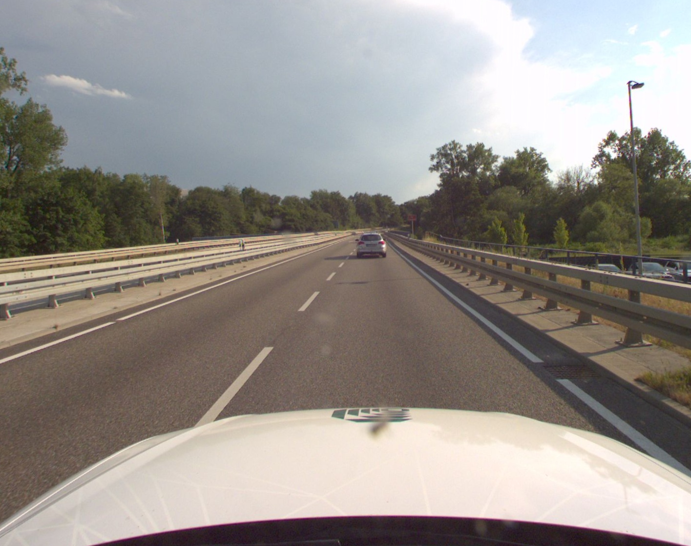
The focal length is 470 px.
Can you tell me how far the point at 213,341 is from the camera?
7.49m

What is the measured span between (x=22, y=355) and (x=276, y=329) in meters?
3.59

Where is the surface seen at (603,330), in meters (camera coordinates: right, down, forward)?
(3.24, 0.70, 5.86)

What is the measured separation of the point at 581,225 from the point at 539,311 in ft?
237

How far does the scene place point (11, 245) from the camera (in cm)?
6213

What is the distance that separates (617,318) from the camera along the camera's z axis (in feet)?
18.5

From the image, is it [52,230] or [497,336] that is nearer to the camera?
[497,336]

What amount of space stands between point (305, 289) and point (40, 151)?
7379 centimetres

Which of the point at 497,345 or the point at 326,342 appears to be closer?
the point at 497,345

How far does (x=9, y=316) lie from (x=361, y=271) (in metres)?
12.2

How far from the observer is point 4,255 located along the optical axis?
2718 inches

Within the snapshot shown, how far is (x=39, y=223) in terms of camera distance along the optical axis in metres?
67.7

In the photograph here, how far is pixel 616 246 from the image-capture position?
6060cm

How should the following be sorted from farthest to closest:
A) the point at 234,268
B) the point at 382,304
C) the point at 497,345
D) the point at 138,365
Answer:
the point at 234,268 → the point at 382,304 → the point at 497,345 → the point at 138,365

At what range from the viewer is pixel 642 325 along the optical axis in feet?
16.7

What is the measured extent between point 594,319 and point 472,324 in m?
2.32

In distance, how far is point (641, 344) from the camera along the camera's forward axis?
606 cm

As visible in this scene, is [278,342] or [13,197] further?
[13,197]

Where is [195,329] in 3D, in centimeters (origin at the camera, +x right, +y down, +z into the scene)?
(-256, 94, 842)

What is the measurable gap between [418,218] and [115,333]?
4627cm

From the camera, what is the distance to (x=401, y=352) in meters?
6.44

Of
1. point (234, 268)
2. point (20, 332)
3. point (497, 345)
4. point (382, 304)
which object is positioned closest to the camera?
point (497, 345)

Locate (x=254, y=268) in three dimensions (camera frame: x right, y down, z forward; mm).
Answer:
(-4069, -231, 21907)
